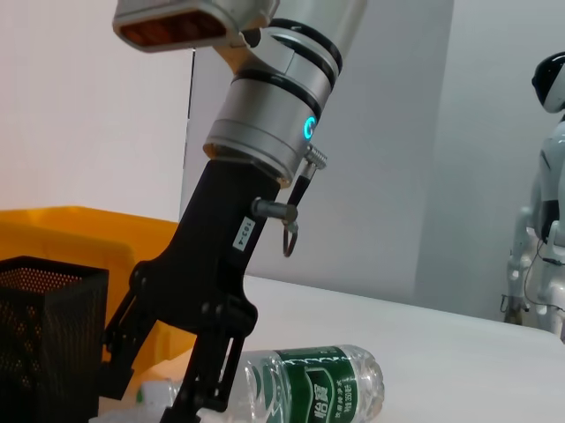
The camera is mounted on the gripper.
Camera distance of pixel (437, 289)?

About 2.71 m.

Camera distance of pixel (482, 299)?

About 2.65 m.

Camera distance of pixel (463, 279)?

About 2.67 m.

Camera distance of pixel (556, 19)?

About 2.42 m.

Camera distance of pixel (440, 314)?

About 0.77 m.

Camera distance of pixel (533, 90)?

About 2.53 m.

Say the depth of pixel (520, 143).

About 2.56 m.

